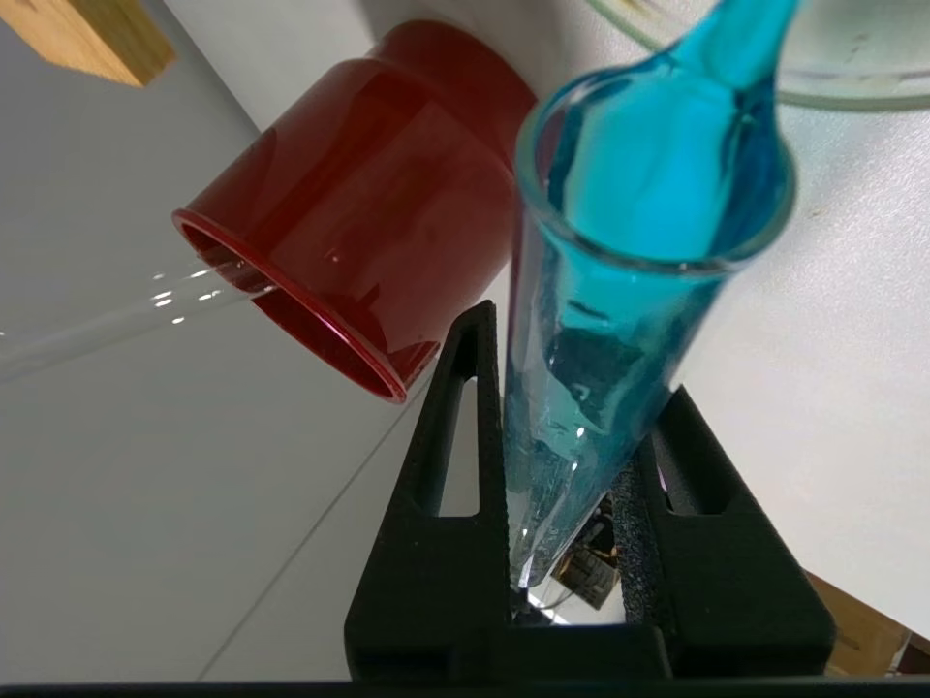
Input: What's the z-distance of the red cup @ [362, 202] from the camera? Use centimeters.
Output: About 15.7 cm.
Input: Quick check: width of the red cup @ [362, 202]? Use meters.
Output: About 0.073 m.
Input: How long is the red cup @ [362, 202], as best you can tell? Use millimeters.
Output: About 114 mm.
